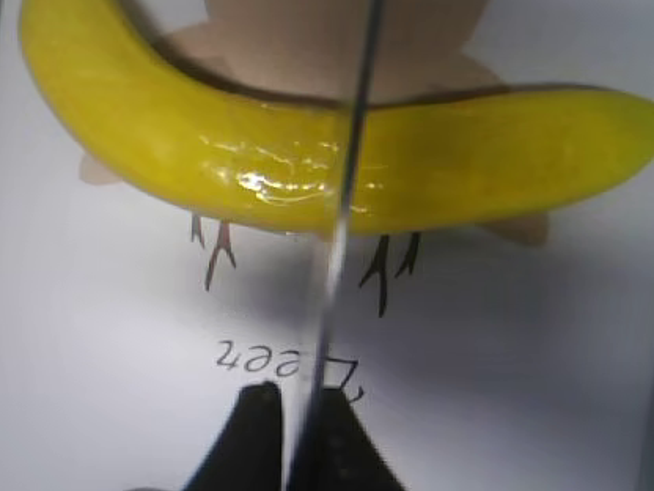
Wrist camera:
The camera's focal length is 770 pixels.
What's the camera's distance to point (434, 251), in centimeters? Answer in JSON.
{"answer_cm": 23.0}
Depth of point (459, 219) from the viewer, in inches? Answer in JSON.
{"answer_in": 7.9}
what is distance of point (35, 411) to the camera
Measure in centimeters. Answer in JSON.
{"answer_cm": 23.7}
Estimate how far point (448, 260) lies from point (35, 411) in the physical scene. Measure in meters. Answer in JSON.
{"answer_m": 0.136}
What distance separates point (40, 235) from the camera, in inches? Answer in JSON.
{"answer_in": 9.2}
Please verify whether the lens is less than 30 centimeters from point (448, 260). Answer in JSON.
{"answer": true}
